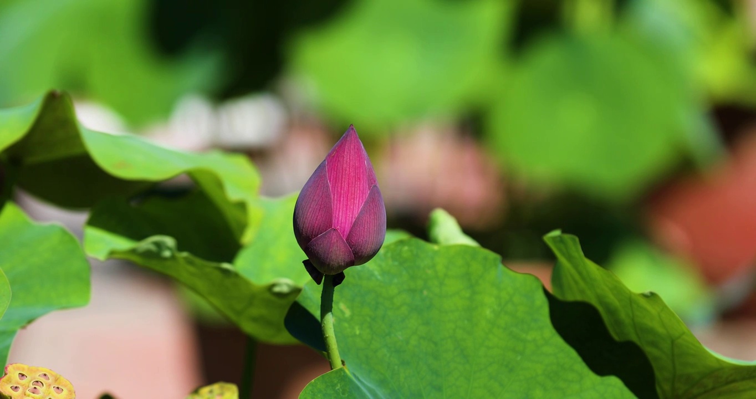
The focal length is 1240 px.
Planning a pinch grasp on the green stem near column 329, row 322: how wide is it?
approx. 8 millimetres

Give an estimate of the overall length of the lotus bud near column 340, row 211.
approx. 98 millimetres

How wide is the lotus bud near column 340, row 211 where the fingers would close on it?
approx. 56 millimetres

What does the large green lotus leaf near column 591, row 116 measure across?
approx. 341 millimetres

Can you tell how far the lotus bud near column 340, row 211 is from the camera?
approx. 768 millimetres

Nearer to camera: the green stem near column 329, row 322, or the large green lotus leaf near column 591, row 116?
the green stem

